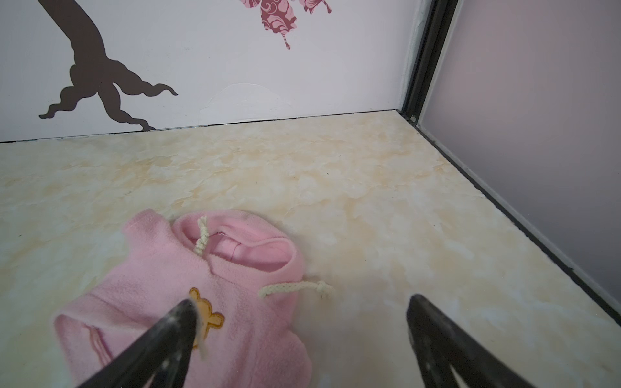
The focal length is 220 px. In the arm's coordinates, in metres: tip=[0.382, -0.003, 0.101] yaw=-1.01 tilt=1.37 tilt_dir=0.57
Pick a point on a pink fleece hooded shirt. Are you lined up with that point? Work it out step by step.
Pink fleece hooded shirt: at (257, 356)
Where the gripper would land, going straight down: (304, 370)
Gap right in the image ≈ -0.033 m
Gap up in the image ≈ 0.009 m
Image right, in the arm's axes = (cos(yaw), sin(yaw)) = (cos(-1.01), sin(-1.01)) = (0.532, -0.847)
Image up, in the arm's axes = (-sin(yaw), cos(yaw)) = (0.847, 0.532)
Move = gap right × image right + gap up × image up = -0.033 × (0.532, -0.847) + 0.009 × (0.847, 0.532) = (-0.010, 0.033) m
New position = tip + move = (0.382, -0.003) + (-0.010, 0.033) = (0.372, 0.030) m
Length of the move = √((-0.010)² + 0.033²) = 0.034 m
Lined up (within 0.02 m)? 0.034 ≥ 0.02, so no
